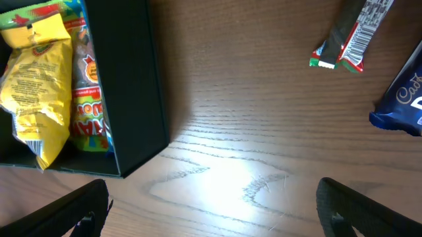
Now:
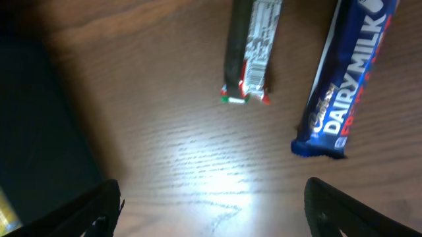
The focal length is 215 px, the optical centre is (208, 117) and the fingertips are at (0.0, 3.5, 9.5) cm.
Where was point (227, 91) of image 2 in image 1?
[320, 54]
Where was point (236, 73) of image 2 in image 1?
[342, 35]
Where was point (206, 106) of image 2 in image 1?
[289, 68]
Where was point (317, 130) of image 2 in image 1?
[403, 104]
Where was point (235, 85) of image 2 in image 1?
[336, 47]
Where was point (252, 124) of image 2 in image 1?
[330, 92]
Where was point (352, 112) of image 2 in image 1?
out of view
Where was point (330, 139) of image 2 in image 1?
[414, 115]
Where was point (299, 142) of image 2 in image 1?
[378, 114]
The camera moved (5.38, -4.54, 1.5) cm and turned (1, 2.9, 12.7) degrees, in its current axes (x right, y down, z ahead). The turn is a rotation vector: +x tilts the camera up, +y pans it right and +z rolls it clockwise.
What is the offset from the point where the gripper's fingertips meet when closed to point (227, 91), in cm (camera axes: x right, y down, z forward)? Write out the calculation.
Match in image 1: (320, 54)
Lens distortion: small
Corrected for the turn = (320, 54) rotated by (-1, -2.9, -12.7) degrees = (290, 38)
Parallax in x = 290 - 227 = 63 px
Pixels from centre = 290 - 208 = 82 px
Depth = (focal length · move right - pixels from centre · move ahead) / parallax = (215 · 5.38 - 82 · 1.5) / 63 = (1156.7 - 123) / 63 = 1033.7 / 63 = 16.4 cm
Right of the camera = (x - centre x) · depth / focal length = (227 - 208) · 16.4 / 215 = 1.4 cm
Down from the camera = (y - centre y) · depth / focal length = (91 - 117) · 16.4 / 215 = -2.0 cm
From the fingertips = (right, down, depth) - fingertips = (1.4, -2.0, 16.4) - (0.0, 3.5, 9.5) = (1.4, -5.5, 6.9) cm
Would closing now pinch that exact spot? no
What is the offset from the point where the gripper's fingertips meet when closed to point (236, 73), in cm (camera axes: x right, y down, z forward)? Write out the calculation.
Match in image 1: (342, 35)
Lens distortion: small
Corrected for the turn = (342, 35) rotated by (-1, -2.9, -12.7) degrees = (307, 16)
Parallax in x = 307 - 236 = 71 px
Pixels from centre = 307 - 208 = 99 px
Depth = (focal length · move right - pixels from centre · move ahead) / parallax = (215 · 5.38 - 99 · 1.5) / 71 = (1156.7 - 148.5) / 71 = 1008.2 / 71 = 14.2 cm
Right of the camera = (x - centre x) · depth / focal length = (236 - 208) · 14.2 / 215 = 1.8 cm
Down from the camera = (y - centre y) · depth / focal length = (73 - 117) · 14.2 / 215 = -2.9 cm
From the fingertips = (right, down, depth) - fingertips = (1.8, -2.9, 14.2) - (0.0, 3.5, 9.5) = (1.8, -6.4, 4.7) cm
Would closing now pinch that exact spot? no
